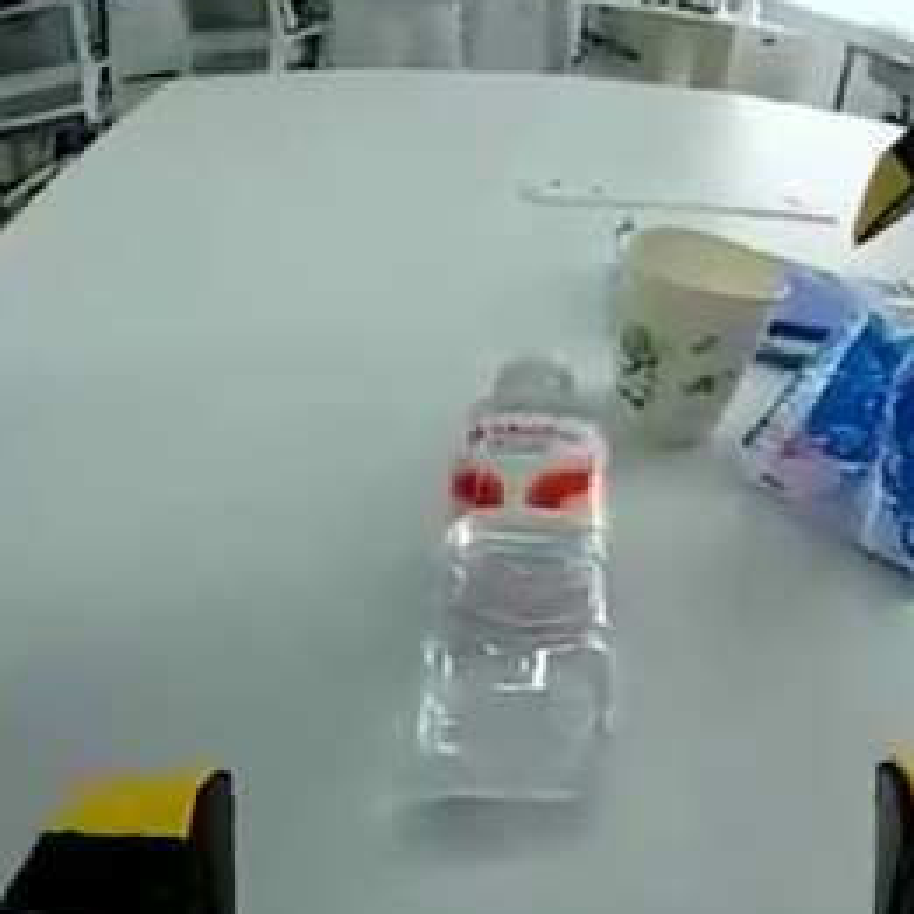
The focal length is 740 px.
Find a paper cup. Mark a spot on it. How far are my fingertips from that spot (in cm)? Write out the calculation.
Where the fingertips would meet: at (540, 736), depth ≈ 12.4 cm
Paper cup: at (698, 292), depth ≈ 28.1 cm
Forward = object depth − fingertip depth = 28.1 − 12.4 = 15.7 cm
Right of the fingertips ≈ 5.9 cm
Down from the fingertips ≈ -11.3 cm
Total distance = √(forward² + right² + down²) = √(15.7² + 5.9² + (-11.3)²) = 20.2 cm
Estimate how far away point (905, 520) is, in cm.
29.5
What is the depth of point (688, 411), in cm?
32.0
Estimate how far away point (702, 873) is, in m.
0.180
